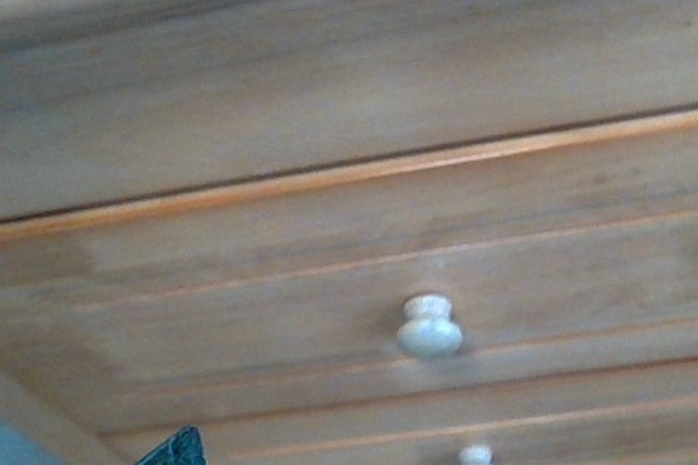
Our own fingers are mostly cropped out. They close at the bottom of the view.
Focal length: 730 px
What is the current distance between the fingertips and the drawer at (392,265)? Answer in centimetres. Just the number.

16.4

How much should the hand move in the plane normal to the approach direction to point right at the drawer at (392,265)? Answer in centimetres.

left 2.1, down 5.5

